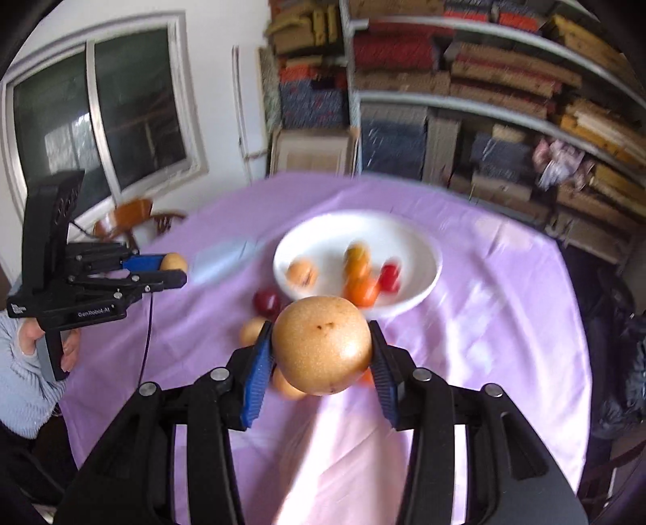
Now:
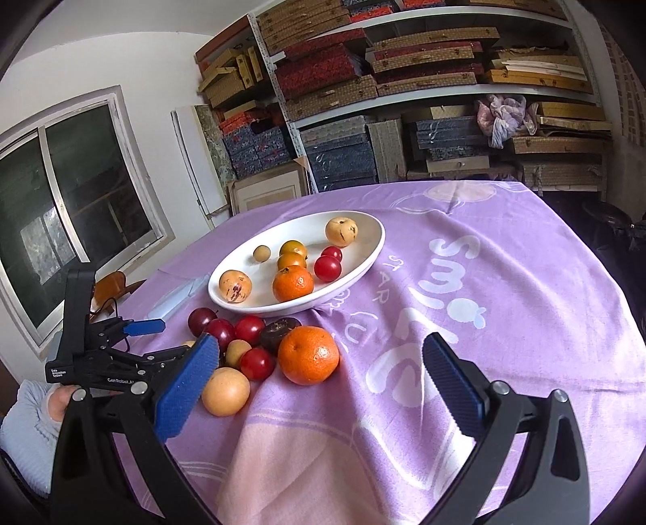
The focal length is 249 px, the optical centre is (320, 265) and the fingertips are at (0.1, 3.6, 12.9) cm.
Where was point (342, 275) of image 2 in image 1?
[401, 297]
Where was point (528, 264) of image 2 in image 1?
[535, 332]
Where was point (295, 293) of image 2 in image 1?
[362, 303]
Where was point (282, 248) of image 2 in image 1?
[351, 250]
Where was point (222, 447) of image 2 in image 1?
[287, 423]
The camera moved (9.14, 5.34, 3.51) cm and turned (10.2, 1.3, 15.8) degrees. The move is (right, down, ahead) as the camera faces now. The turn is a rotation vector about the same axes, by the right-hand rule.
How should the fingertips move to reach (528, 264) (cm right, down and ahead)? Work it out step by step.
Same point in image 1: (535, 332)
Lens distortion: noticeable, but triangulation still works here
Corrected for the turn = (535, 332) rotated by (-10.2, -1.3, -15.8) degrees = (551, 316)
Parallax in y = 316 - 264 = 52 px
Pixels from centre = 316 - 265 = 51 px
Depth = (focal length × move down - pixels from centre × move ahead) / parallax = (249 × 5.34 - 51 × 3.51) / 52 = (1329.66 - 179.01) / 52 = 1150.65 / 52 = 22.1 cm
Right of the camera ≈ 25.1 cm
Down from the camera ≈ -0.2 cm
Offset = (right, down, depth) - fingertips = (25.1, -0.2, 22.1) - (0.1, 3.6, 12.9) = (25.0, -3.8, 9.2) cm
Between the fingers? no
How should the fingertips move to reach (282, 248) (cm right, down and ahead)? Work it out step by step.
Same point in image 1: (351, 250)
Lens distortion: small
Corrected for the turn = (351, 250) rotated by (-10.2, -1.3, -15.8) degrees = (346, 287)
Parallax in x = 346 - 282 = 64 px
Pixels from centre = 346 - 320 = 26 px
Depth = (focal length × move right - pixels from centre × move ahead) / parallax = (249 × 9.14 - 26 × 3.51) / 64 = (2275.86 - 91.26) / 64 = 2184.6 / 64 = 34.1 cm
Right of the camera = (x - centre x) × depth / focal length = (282 - 320) × 34.1 / 249 = -5.2 cm
Down from the camera = (y - centre y) × depth / focal length = (248 - 265) × 34.1 / 249 = -2.3 cm
Offset = (right, down, depth) - fingertips = (-5.2, -2.3, 34.1) - (0.1, 3.6, 12.9) = (-5.3, -5.9, 21.2) cm
Between the fingers? no
